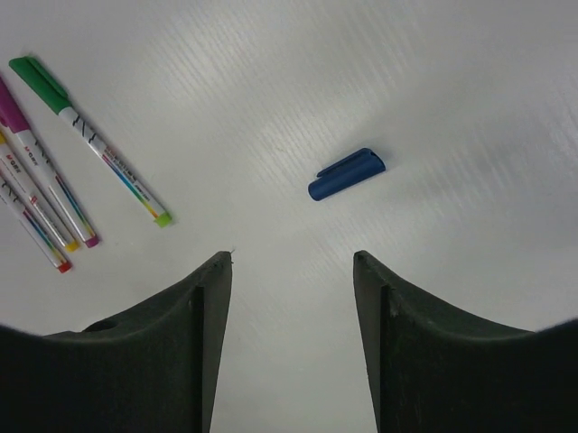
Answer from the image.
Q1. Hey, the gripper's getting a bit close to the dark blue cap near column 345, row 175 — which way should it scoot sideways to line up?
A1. right

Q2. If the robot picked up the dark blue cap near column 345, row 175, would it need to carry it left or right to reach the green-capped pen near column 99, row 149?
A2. left

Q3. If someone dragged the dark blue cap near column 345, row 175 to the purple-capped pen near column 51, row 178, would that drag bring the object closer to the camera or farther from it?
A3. farther

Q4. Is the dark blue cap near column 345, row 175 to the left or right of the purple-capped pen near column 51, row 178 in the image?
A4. right

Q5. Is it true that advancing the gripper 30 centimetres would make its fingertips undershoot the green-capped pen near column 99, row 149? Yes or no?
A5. no

